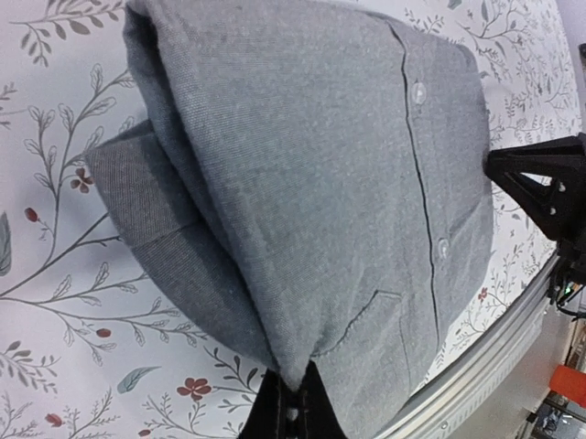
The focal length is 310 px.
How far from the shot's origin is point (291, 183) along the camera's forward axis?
106 millimetres

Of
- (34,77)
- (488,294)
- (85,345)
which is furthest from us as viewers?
(488,294)

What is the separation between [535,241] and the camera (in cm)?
33.1

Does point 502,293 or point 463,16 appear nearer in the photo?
point 463,16

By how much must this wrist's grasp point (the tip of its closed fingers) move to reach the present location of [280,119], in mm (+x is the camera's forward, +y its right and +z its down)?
(7, -4, -84)

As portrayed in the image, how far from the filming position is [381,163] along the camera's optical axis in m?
0.138

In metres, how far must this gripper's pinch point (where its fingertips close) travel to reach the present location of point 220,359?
0.091

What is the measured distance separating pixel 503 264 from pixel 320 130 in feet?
0.991

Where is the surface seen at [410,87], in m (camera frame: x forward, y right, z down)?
(0.151, 0.065, -0.069)

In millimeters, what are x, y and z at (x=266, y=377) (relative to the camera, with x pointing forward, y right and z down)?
(80, -7, 46)

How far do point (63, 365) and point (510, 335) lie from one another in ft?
1.590

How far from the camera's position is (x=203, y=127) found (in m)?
0.083

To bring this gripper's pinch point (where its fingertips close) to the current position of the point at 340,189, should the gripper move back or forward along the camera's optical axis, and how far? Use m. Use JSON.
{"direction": "forward", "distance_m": 0.029}

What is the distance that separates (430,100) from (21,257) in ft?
0.791

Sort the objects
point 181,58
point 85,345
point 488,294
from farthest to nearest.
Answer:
point 488,294, point 85,345, point 181,58

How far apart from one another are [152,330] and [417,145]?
0.173m

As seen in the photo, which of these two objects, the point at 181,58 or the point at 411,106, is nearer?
the point at 181,58

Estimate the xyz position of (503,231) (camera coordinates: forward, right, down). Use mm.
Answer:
(282, 228, 18)

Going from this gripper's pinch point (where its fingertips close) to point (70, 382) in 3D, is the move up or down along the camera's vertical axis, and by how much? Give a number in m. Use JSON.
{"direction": "down", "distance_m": 0.044}

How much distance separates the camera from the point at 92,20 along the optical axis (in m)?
0.115

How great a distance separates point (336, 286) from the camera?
0.124 metres

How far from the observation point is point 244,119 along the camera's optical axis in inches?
3.58

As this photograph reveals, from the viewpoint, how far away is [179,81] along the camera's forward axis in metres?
0.077

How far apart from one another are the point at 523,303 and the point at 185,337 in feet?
1.404

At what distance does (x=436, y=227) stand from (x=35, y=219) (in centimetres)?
21.6

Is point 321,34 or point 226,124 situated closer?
point 226,124

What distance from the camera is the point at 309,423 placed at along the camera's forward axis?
60 mm
